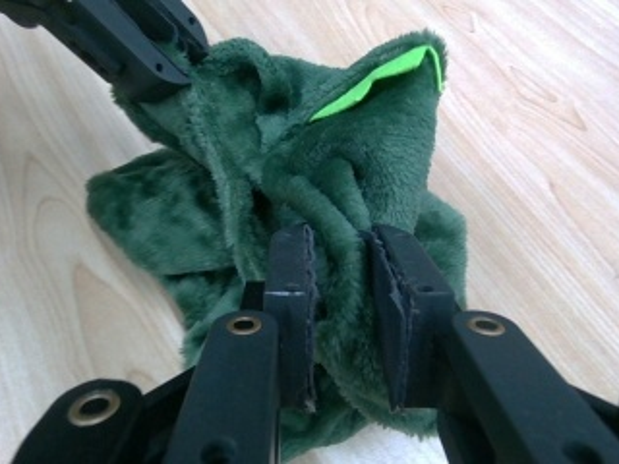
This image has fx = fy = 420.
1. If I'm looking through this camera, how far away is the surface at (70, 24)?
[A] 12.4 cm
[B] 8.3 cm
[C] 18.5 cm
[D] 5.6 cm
A
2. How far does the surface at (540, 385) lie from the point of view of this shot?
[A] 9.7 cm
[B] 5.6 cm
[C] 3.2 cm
B
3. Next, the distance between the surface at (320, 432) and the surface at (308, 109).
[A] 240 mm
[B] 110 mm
B
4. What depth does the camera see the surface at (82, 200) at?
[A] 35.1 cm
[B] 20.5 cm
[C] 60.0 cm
B
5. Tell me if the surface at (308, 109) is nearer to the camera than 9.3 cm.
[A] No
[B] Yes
A
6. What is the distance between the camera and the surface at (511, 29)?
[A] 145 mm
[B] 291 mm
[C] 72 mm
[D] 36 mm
B
